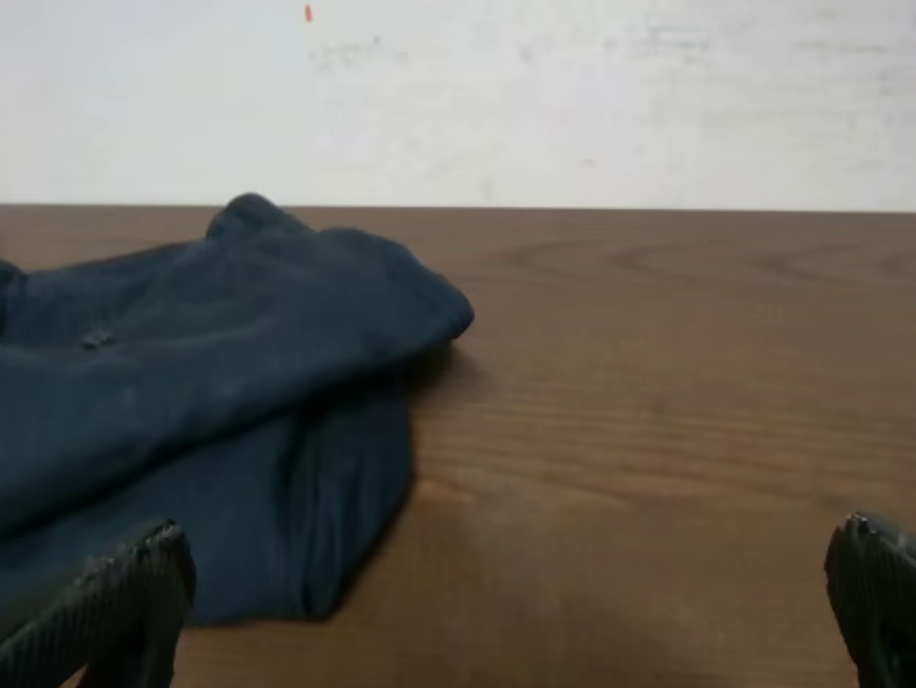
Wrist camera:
Prompt: Is the gripper going to be short of the garment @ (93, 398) even after moving 300mm in the direction it points?
A: No B: Yes
Response: A

Prompt: Is the garment on the left or right of the gripper as seen in the photo?
A: left B: right
Response: A

